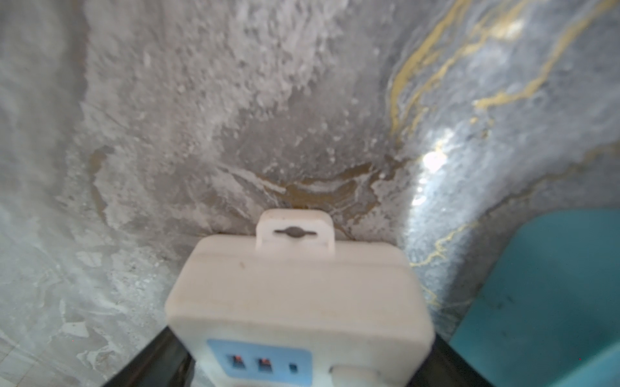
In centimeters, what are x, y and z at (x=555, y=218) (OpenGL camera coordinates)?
(7.5, -0.8, -6.3)

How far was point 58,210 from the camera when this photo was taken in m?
0.090

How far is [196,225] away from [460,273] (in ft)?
0.342

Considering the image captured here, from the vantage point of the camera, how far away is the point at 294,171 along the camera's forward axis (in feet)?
0.219

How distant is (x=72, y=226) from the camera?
0.310 feet

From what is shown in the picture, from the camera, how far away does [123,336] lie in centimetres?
16.2

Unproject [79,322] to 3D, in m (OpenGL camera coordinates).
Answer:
(-0.158, -0.089, -0.156)

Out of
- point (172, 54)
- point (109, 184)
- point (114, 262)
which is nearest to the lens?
point (172, 54)

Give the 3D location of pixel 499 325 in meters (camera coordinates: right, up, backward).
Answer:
(0.072, -0.045, -0.077)

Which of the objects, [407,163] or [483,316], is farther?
[483,316]

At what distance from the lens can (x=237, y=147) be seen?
6.4cm

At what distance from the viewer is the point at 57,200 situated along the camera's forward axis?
0.086 metres

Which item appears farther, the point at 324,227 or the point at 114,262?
the point at 114,262

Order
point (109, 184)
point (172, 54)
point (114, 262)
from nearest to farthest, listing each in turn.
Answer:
1. point (172, 54)
2. point (109, 184)
3. point (114, 262)

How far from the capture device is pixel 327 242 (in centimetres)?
7.0

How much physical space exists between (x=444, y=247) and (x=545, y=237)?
0.025m

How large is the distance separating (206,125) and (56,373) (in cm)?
39.0

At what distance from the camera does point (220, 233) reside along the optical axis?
0.283ft

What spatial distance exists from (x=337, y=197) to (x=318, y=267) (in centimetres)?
2.1

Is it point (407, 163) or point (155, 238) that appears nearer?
point (407, 163)

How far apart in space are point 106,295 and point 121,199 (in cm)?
8.5

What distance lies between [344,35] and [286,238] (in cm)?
5.5

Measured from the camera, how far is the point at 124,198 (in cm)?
8.1
